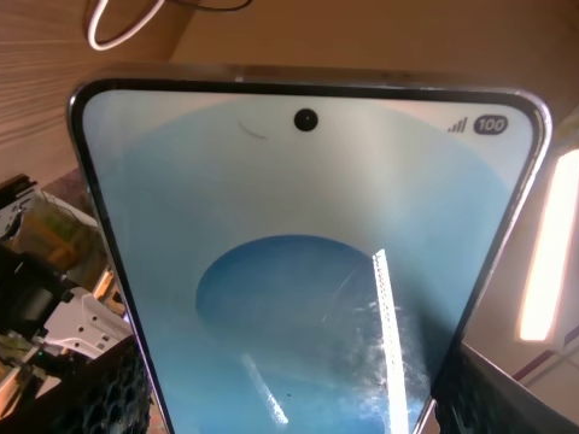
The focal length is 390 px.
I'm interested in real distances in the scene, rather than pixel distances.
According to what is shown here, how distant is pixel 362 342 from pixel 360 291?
14mm

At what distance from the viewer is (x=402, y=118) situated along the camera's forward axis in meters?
0.058

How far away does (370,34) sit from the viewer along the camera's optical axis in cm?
79.3

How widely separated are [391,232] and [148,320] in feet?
0.173

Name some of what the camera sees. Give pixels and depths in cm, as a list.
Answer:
- phone [306,265]: 7.2 cm

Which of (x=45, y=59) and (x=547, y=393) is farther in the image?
(x=547, y=393)

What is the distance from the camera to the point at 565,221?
173.7 cm

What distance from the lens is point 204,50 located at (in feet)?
2.716

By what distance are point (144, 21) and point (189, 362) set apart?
63.5 cm

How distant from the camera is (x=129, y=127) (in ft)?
0.198

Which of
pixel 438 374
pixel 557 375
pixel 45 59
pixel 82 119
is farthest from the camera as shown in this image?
pixel 557 375

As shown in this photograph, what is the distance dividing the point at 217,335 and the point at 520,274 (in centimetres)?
257.6

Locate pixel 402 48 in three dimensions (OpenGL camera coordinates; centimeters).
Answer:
(23.3, 34.7, -80.0)

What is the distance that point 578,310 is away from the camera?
6.191 ft

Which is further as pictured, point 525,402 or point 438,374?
point 438,374

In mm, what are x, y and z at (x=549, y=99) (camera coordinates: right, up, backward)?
(548, 248, -809)

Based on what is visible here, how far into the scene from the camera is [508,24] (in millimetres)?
767

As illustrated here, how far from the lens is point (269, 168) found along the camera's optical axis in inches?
2.47
